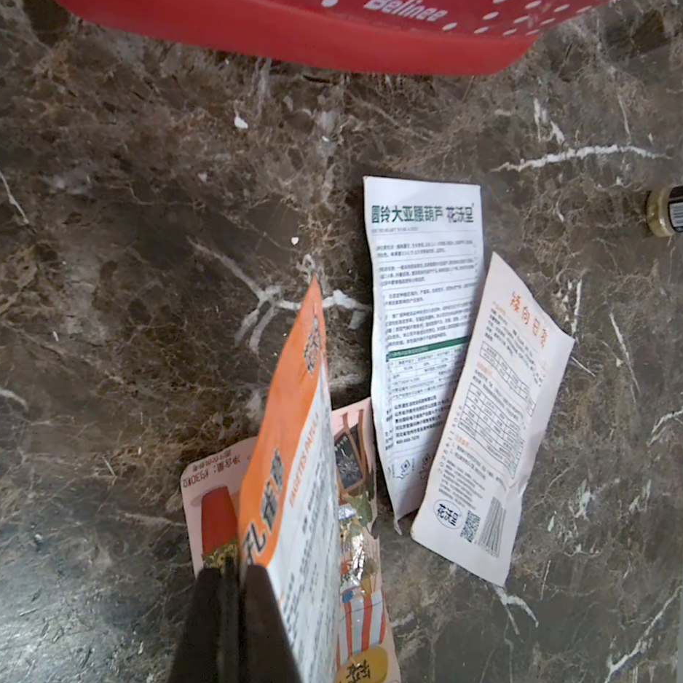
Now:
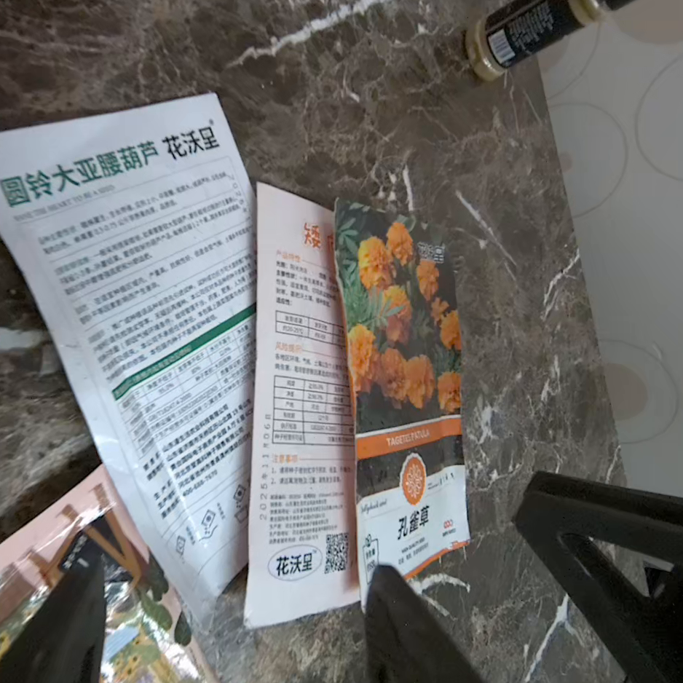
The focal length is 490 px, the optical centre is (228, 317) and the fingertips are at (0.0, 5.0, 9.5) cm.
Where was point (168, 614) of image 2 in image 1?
[371, 512]
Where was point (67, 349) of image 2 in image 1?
[376, 319]
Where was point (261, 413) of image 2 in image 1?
[456, 405]
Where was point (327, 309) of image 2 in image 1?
[511, 356]
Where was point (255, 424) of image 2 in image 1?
[449, 413]
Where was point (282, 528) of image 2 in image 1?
[448, 485]
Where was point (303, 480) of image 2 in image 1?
[467, 462]
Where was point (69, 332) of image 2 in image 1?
[378, 309]
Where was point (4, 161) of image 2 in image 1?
[374, 193]
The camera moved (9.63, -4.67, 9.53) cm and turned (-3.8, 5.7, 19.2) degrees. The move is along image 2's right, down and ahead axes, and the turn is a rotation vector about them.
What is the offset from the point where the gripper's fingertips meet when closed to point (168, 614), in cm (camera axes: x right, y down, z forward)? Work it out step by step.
Match in image 1: (371, 512)
Lens distortion: small
Corrected for the turn = (371, 512) rotated by (3.8, -5.7, -19.2) degrees = (366, 424)
Parallax in x = 366 − 168 = 198 px
Pixels from centre = 366 − 228 = 138 px
Depth = (focal length × move right − pixels from centre × move ahead) / parallax = (490 × 9.63 − 138 × 9.53) / 198 = (4718.7 − 1315.14) / 198 = 3403.56 / 198 = 17.2 cm
Right of the camera ≈ -2.1 cm
Down from the camera ≈ 9.8 cm
From the fingertips = (right, down, depth) − fingertips = (-2.1, 9.8, 17.2) − (0.0, 5.0, 9.5) = (-2.1, 4.8, 7.7) cm
Between the fingers? no
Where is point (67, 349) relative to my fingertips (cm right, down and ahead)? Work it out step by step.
Match in image 1: (376, 319)
Lens distortion: small
Corrected for the turn = (376, 319) rotated by (3.8, -5.7, -19.2) degrees = (313, 247)
Parallax in x = 313 − 67 = 246 px
Pixels from centre = 313 − 228 = 85 px
Depth = (focal length × move right − pixels from centre × move ahead) / parallax = (490 × 9.63 − 85 × 9.53) / 246 = (4718.7 − 810.05) / 246 = 3908.65 / 246 = 15.9 cm
Right of the camera = (x − centre x) × depth / focal length = (67 − 228) × 15.9 / 490 = -5.2 cm
Down from the camera = (y − centre y) × depth / focal length = (349 − 317) × 15.9 / 490 = 1.0 cm
From the fingertips = (right, down, depth) − fingertips = (-5.2, 1.0, 15.9) − (0.0, 5.0, 9.5) = (-5.2, -4.0, 6.4) cm
Between the fingers? no
